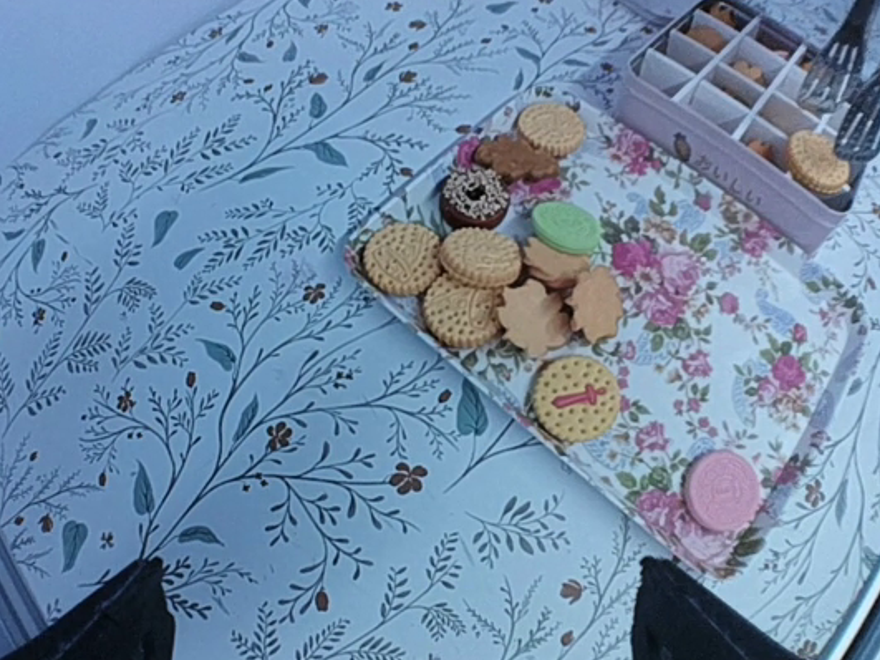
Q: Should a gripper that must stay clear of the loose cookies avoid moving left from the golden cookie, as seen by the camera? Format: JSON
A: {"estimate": "yes"}
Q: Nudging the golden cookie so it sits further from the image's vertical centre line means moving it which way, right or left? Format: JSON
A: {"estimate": "right"}
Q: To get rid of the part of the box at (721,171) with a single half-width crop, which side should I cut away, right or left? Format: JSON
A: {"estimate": "right"}
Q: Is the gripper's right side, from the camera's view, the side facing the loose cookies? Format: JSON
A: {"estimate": "yes"}
